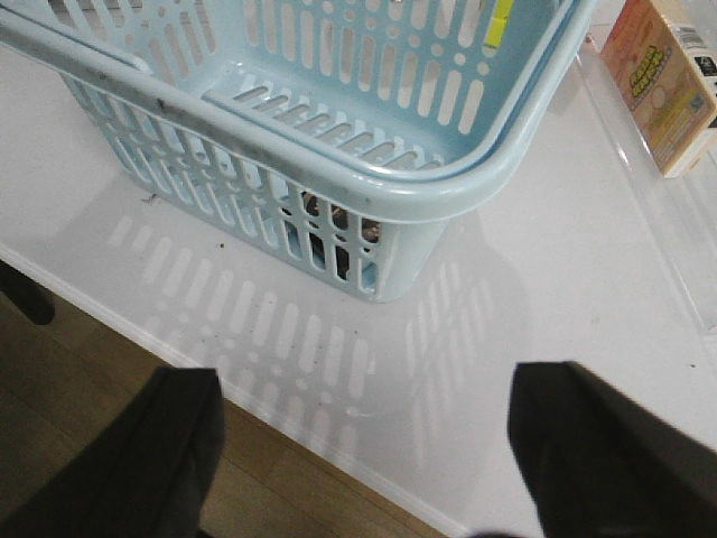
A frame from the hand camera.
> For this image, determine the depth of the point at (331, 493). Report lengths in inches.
It's about 42.1 inches away.
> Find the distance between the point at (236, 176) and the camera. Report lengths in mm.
Its depth is about 334 millimetres.
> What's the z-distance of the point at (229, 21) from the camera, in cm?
About 48.1 centimetres.
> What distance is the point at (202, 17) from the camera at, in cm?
46.7 centimetres from the camera.
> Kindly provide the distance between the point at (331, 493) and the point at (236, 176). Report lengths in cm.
Best guess: 89.3 centimetres.
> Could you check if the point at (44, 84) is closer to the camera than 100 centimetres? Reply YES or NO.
YES
